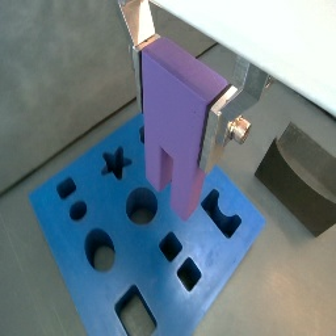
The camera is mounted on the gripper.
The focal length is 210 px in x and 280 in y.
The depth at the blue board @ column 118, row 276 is 23.2 cm.
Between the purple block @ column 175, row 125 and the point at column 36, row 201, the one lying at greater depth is the point at column 36, row 201.
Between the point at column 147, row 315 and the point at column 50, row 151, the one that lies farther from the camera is the point at column 50, row 151.
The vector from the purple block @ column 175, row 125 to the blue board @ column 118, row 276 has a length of 16.0 cm.
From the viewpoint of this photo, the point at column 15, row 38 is 30.7 cm away.
